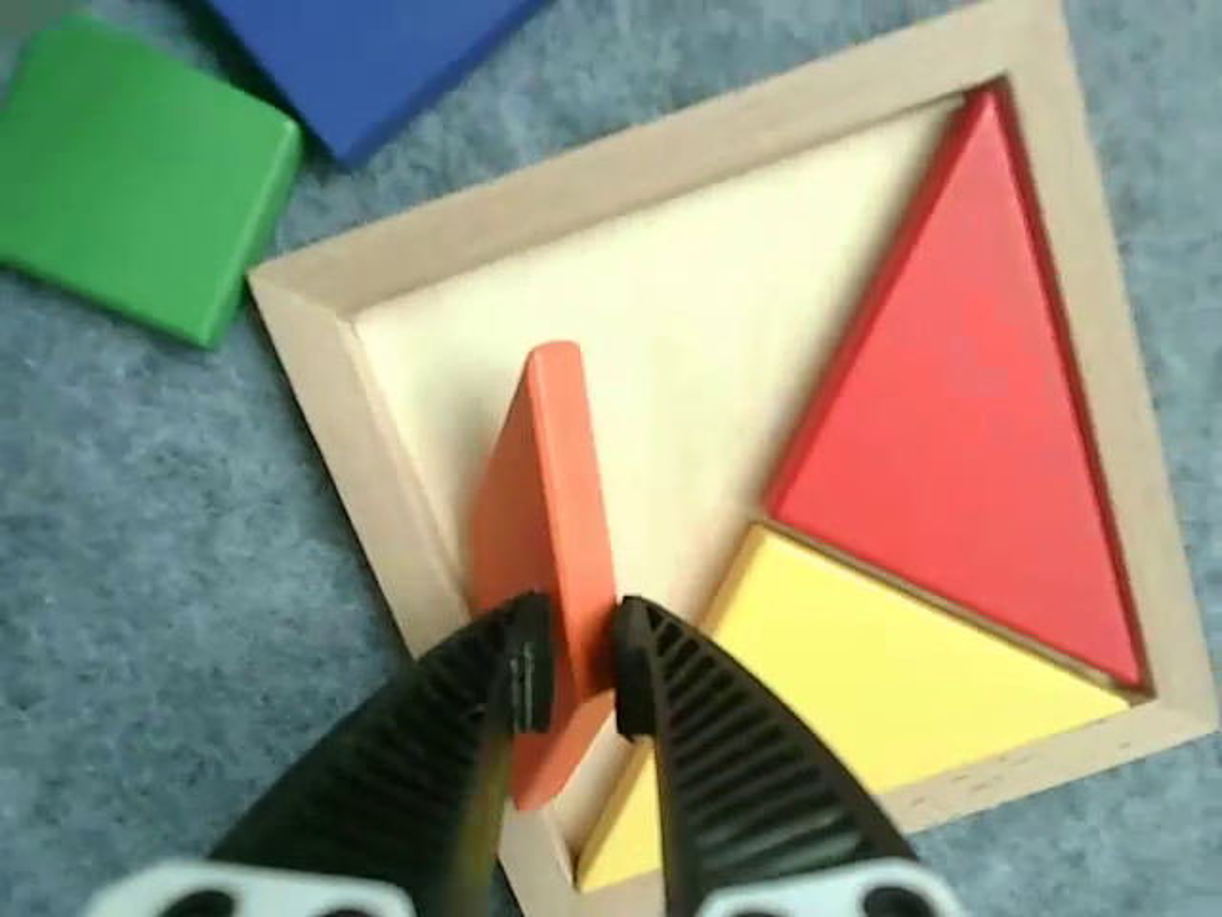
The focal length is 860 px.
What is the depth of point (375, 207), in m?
0.129
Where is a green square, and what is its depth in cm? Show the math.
Position in the image: (146, 172)
Edge pixels: (80, 293), (181, 64)
Span in the image = sqrt((181 - 80)**2 + (293 - 64)**2) = 250 px
True span ~ 3.4 cm
Depth = focal length * true span / span in the image = 860 * 3.4 / 250 = 11.7 cm
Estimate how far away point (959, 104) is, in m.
0.128
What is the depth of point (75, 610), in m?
0.137
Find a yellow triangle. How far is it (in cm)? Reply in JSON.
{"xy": [913, 696], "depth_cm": 14.0}
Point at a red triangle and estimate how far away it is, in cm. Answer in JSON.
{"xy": [541, 535], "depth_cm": 11.9}
